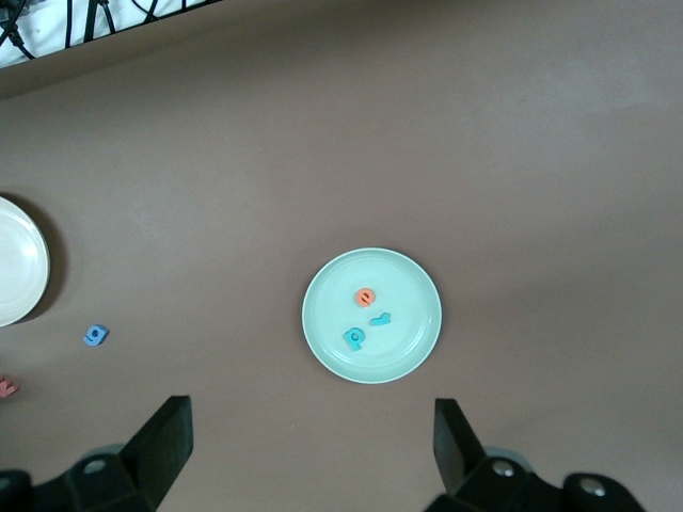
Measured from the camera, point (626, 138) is 579 mm away.
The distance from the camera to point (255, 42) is 575 mm.
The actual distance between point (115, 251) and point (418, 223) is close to 449 mm.
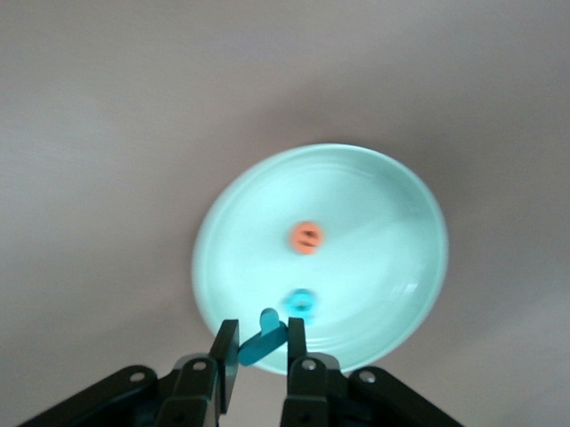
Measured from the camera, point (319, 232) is 279 mm away.
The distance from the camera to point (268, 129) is 258 mm.
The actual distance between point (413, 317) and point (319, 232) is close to 114 mm.
